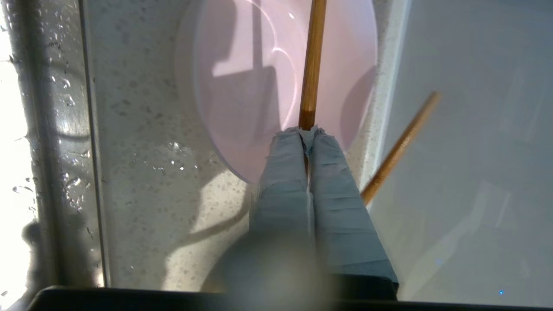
Give me the range from the camera to point [338, 80].
Answer:
Somewhere near 0.183 m.
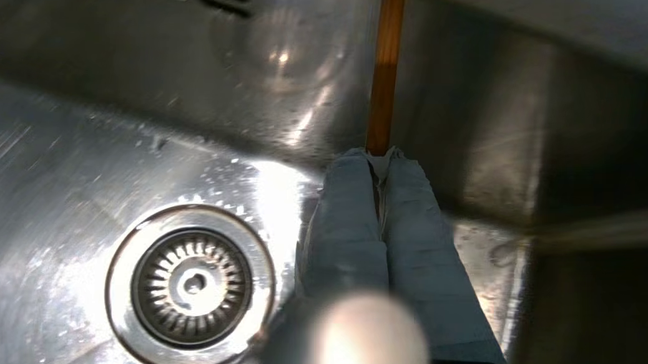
Give me the range from the camera to point [577, 222].
Answer:
Somewhere near 0.258 m.
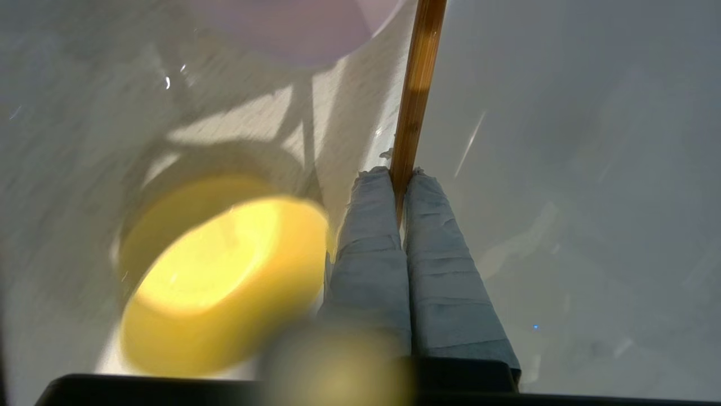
Give me the range from the camera to point [217, 57].
Answer:
Somewhere near 0.170 m.
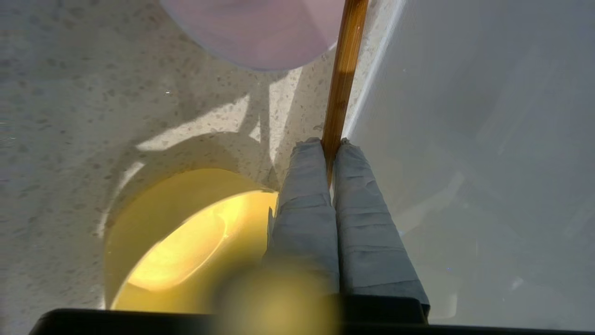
Give me the range from the camera to the counter located at [69, 116].
Answer:
Somewhere near 0.126 m.
